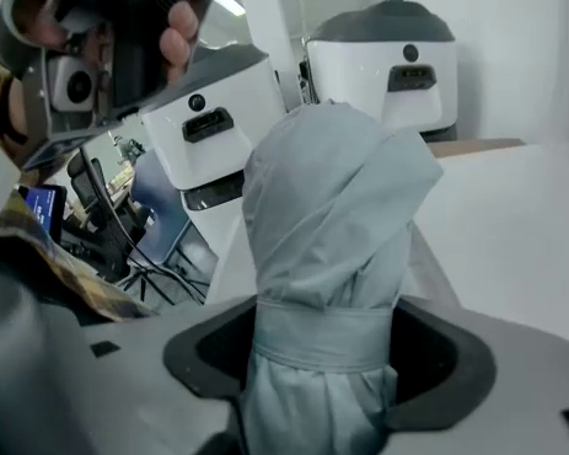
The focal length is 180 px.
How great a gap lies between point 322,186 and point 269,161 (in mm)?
37

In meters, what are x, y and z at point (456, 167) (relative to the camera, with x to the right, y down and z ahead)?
(0.221, -0.073, 0.168)

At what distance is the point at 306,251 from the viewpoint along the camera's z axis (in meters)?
0.077

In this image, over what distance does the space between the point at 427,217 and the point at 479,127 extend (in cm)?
76.5

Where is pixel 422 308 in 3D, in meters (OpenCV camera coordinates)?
(0.060, 0.040, 0.068)

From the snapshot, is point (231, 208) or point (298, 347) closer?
point (298, 347)

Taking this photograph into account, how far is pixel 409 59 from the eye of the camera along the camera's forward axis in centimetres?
30.4

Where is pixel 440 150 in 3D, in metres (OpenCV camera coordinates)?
(0.362, -0.175, 0.313)

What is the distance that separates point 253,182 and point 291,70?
1201 mm

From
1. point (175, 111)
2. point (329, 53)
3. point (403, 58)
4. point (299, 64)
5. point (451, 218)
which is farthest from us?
point (299, 64)

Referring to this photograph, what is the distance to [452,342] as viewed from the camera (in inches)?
1.72

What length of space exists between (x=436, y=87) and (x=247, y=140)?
0.632 m

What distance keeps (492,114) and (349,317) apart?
86.0 cm

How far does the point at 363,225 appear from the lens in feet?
0.236

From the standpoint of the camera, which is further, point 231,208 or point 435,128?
point 231,208

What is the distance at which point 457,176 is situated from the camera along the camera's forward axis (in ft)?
0.519

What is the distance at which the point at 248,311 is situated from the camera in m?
0.094

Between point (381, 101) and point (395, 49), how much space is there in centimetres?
15.3

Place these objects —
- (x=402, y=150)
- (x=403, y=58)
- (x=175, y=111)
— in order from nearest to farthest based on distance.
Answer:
(x=402, y=150)
(x=403, y=58)
(x=175, y=111)

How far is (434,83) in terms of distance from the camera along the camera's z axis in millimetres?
329

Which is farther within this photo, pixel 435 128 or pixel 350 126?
pixel 435 128

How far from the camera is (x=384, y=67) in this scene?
33.7 cm

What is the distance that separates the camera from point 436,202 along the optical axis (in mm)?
150
